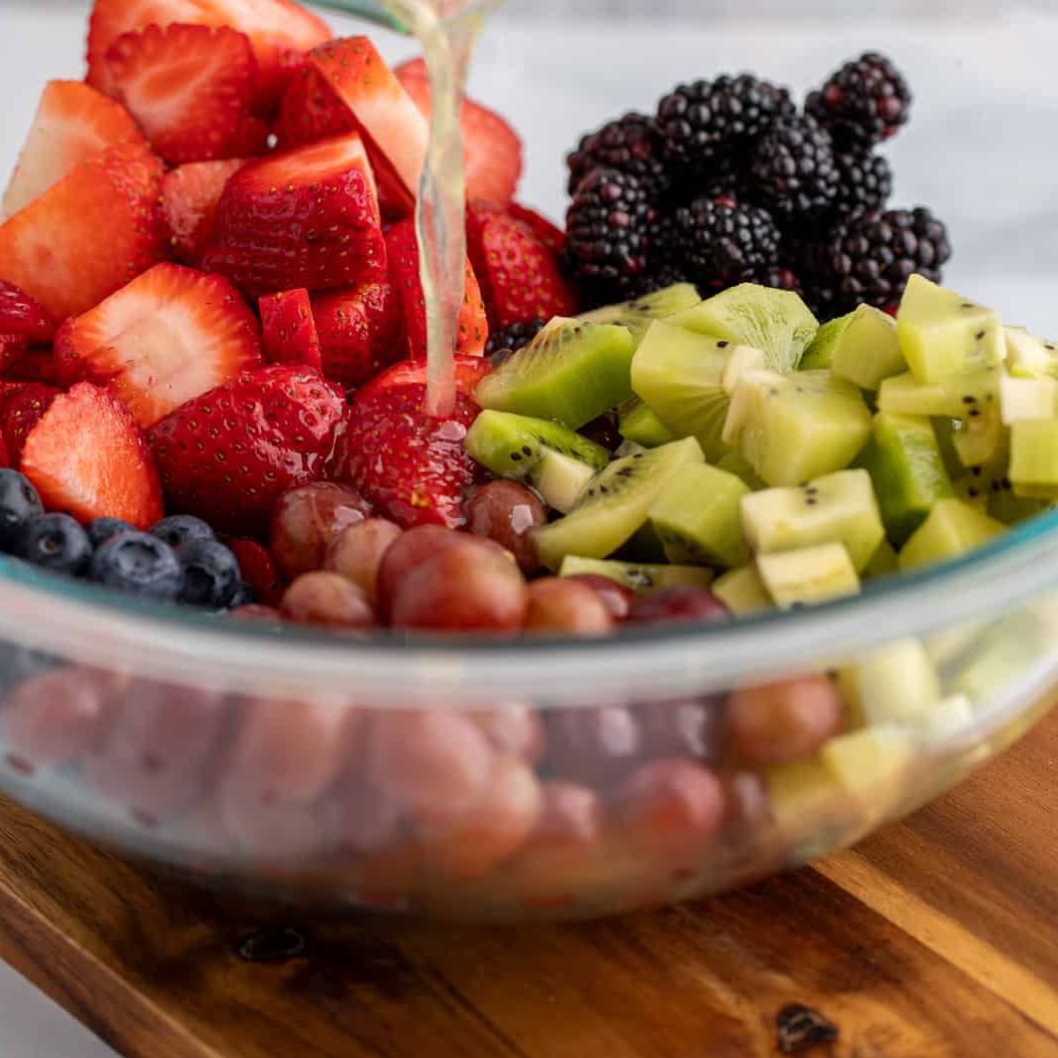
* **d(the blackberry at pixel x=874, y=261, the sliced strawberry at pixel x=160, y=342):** 12.3 centimetres.
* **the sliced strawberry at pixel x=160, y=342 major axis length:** 3.2 centimetres.
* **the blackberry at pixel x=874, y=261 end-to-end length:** 2.6 centimetres.
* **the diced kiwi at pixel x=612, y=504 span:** 2.7 centimetres.
